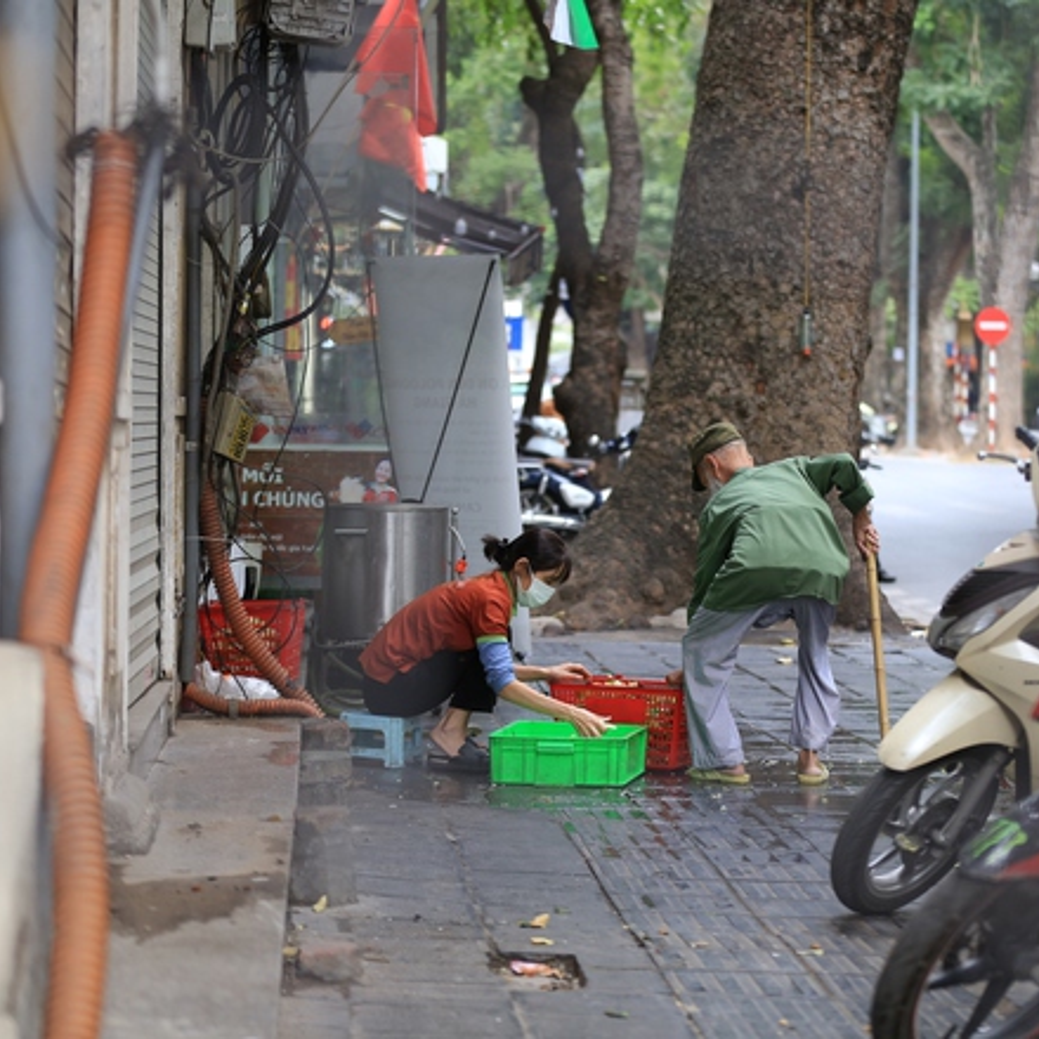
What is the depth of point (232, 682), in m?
8.289
